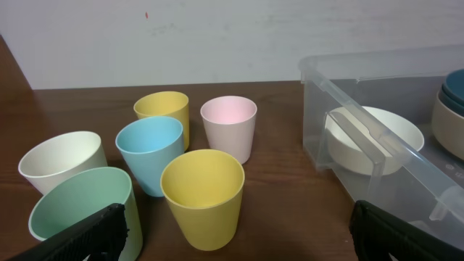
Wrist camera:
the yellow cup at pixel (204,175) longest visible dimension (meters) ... 0.097
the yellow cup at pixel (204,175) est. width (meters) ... 0.068
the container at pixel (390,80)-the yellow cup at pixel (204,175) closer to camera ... yellow cup
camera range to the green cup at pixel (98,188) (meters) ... 0.233
